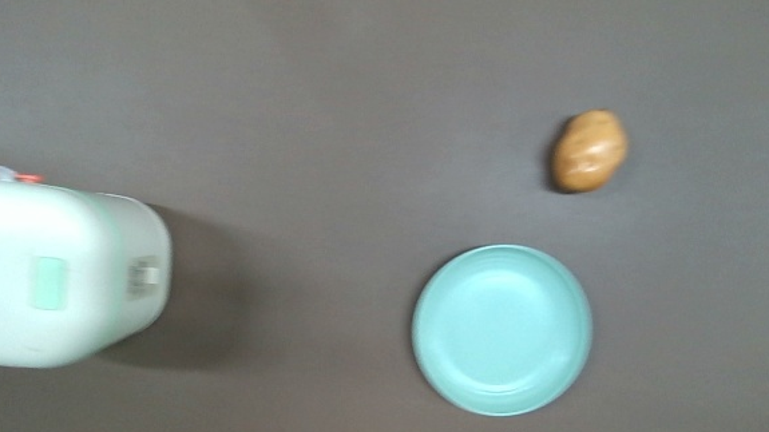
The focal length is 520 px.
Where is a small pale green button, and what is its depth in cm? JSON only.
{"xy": [50, 270], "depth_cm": 43.0}
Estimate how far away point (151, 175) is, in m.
0.61
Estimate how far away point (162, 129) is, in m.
0.60
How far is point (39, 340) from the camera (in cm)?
43.6
